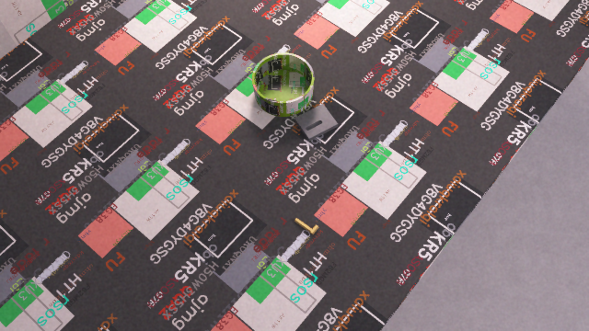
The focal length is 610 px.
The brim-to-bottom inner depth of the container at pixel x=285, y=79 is 4 cm.
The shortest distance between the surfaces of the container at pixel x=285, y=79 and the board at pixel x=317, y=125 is 1 cm.
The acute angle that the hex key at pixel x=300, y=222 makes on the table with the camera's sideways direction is 38 degrees.
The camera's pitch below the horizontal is 62 degrees.
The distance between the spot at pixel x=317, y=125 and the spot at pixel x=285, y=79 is 12 cm.
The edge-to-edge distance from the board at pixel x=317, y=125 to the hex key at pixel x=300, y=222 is 15 cm.
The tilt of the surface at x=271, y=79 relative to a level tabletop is 1 degree.
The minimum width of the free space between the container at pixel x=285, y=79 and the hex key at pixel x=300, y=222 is 20 cm.
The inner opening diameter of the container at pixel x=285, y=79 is 10 cm.
